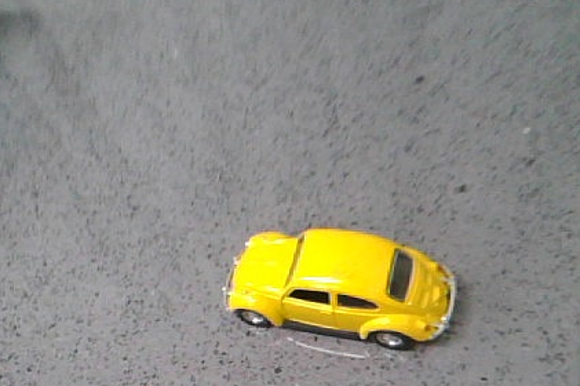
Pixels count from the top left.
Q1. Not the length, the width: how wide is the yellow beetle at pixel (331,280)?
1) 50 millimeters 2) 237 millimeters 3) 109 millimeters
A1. 1

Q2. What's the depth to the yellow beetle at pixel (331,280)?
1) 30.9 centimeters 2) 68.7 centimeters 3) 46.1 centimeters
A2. 1

